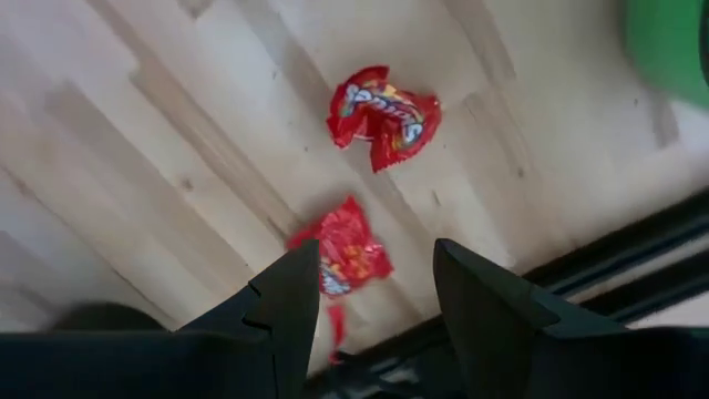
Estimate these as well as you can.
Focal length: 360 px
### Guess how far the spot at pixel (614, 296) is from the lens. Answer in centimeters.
28.3 centimeters

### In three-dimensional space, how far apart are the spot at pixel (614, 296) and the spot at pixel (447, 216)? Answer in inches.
6.1 inches

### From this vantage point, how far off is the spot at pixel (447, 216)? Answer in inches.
10.3 inches

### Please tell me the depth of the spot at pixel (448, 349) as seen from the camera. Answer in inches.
11.2 inches

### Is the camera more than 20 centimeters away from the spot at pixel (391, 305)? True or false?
true

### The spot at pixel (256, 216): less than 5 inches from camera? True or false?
false

